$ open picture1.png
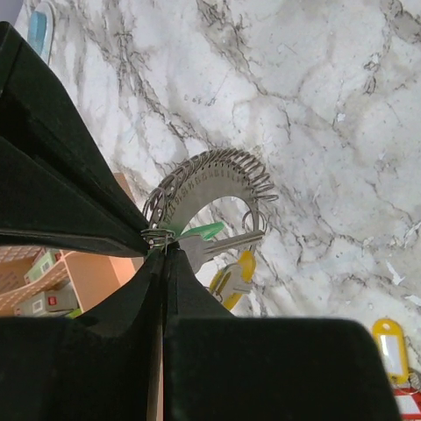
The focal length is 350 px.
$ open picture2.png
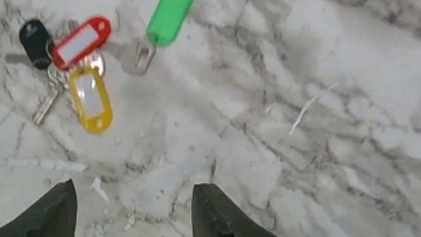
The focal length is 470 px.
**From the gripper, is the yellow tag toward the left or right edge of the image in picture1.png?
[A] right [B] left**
A

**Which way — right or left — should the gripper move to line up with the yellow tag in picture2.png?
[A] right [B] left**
B

